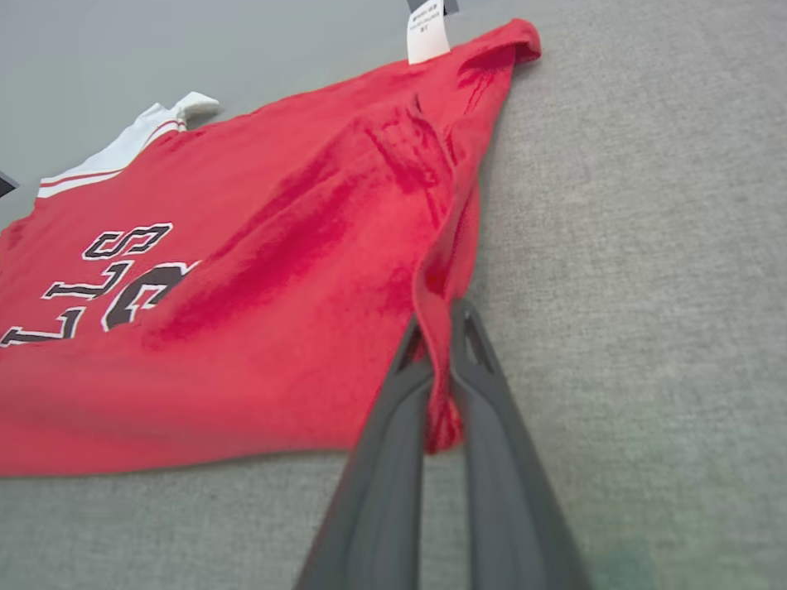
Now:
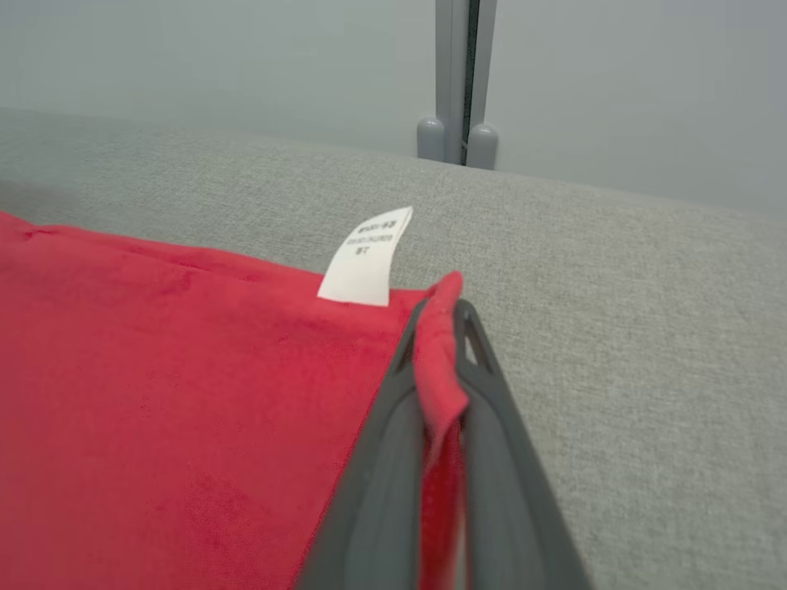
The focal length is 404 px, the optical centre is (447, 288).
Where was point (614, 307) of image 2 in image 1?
[572, 15]
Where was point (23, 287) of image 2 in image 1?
[156, 185]
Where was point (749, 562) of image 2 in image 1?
[712, 89]
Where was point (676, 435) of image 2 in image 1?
[637, 53]
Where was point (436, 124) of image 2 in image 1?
hidden
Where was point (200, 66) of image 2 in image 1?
[215, 80]
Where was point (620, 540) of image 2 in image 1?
[602, 115]
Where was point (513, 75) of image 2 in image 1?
out of view
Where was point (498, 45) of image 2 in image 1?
out of view
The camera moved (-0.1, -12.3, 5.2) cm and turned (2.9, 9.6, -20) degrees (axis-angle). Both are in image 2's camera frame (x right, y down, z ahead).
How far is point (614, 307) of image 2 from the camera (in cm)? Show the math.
In image 1: (572, 15)
Lens distortion: small
Without the rotation = (572, 15) rotated by (-2.9, -9.6, 20) degrees = (574, 99)
Parallax in y = 99 - 307 = -208 px
Pixels from centre = 99 - 288 = -189 px
Depth = (focal length * move down - pixels from centre * move ahead) / parallax = (404 * (-12.3) - (-189) * 5.2) / (-208) = (-4969.2 - (-982.8)) / (-208) = -3986.4 / (-208) = 19.2 cm
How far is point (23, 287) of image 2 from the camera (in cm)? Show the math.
In image 1: (156, 185)
Lens distortion: too large to triangulate
Depth by eye: about 17.9 cm
